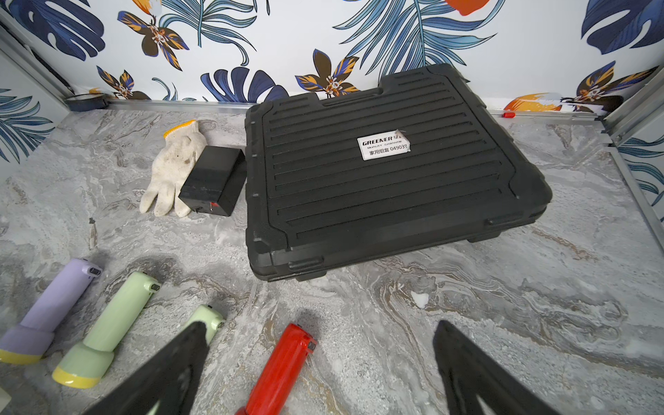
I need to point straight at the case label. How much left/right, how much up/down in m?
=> 0.083 m to the right, 0.010 m up
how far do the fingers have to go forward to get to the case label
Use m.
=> about 0.256 m
